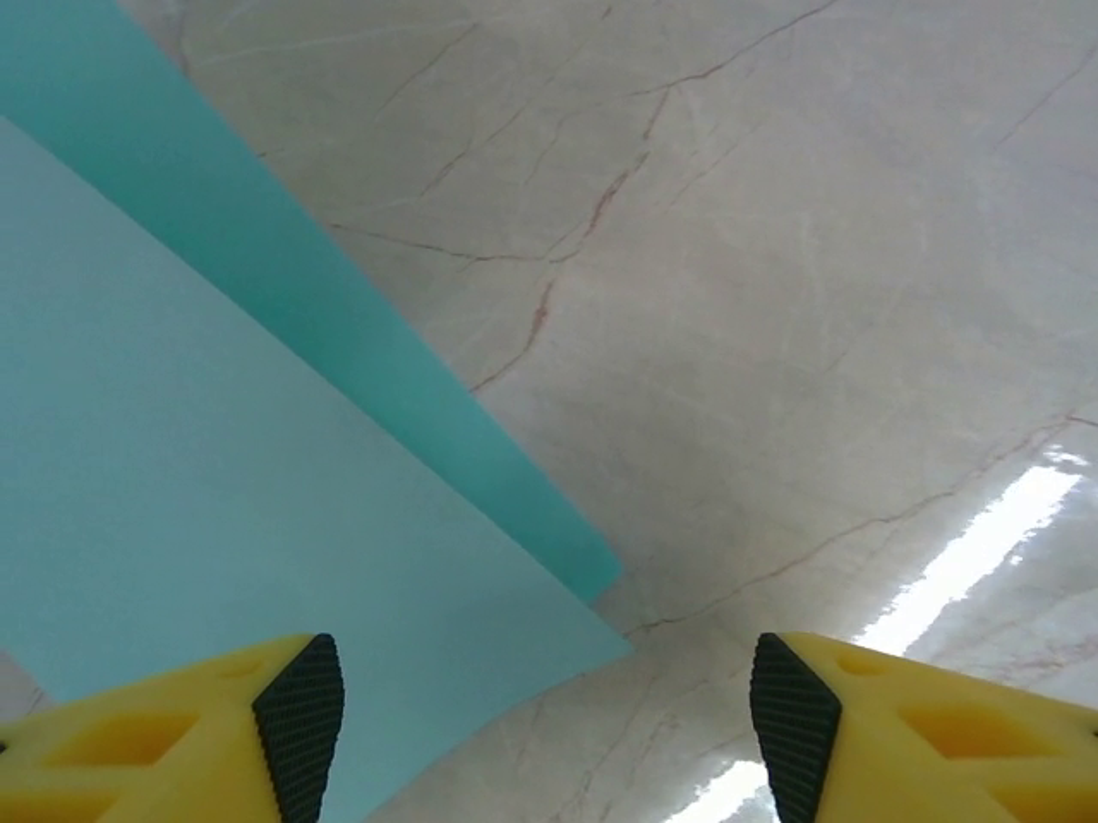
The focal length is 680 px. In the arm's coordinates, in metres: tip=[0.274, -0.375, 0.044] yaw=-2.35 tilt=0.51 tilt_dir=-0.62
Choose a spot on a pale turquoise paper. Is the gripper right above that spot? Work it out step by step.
Pale turquoise paper: at (203, 504)
Going straight down, the gripper lands at: (556, 621)
Gap right in the image ≈ -0.066 m
Gap up in the image ≈ 0.020 m
Image right, in the arm's axes = (cos(yaw), sin(yaw)) = (cos(-2.35), sin(-2.35)) = (-0.703, -0.711)
Image up, in the arm's axes = (-sin(yaw), cos(yaw)) = (0.711, -0.703)
Move = gap right * image right + gap up * image up = -0.066 * (-0.703, -0.711) + 0.020 * (0.711, -0.703) = (0.061, 0.033) m
Target = tip + move = (0.274, -0.375) + (0.061, 0.033) = (0.335, -0.342) m
Length of the move = sqrt(0.061^2 + 0.033^2) = 0.069 m
Lined up (within 0.02 m)? 0.069 >= 0.02, so no
